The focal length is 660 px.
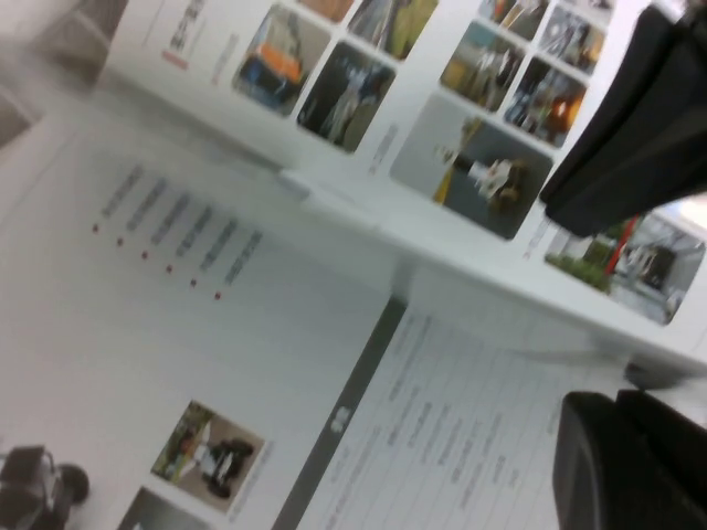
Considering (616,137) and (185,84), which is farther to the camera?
(185,84)

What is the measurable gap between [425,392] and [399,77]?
13.3 cm

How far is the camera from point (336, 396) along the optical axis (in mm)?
248

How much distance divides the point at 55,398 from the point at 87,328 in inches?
1.04

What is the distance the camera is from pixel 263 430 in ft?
0.792

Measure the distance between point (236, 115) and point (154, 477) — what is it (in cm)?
15.1

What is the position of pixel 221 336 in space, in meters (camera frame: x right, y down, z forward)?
(-0.048, 0.023, 0.249)

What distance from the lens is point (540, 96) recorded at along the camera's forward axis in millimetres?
300

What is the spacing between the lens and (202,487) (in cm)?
23.4

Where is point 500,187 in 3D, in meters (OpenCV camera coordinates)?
(0.063, -0.037, 0.279)

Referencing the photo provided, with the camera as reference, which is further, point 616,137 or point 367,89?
point 367,89

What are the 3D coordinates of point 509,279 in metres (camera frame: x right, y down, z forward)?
(0.065, 0.002, 0.270)

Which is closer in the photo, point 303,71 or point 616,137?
point 616,137

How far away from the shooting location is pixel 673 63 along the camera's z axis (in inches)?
7.27

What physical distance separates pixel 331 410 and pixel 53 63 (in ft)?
0.604

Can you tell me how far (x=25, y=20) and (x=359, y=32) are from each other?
0.459 ft

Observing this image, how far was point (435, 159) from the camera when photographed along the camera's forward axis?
278mm

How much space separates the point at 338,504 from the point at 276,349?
60 millimetres

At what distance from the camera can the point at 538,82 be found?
11.93 inches

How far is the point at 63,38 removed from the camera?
0.290m

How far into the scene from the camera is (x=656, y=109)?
0.629ft
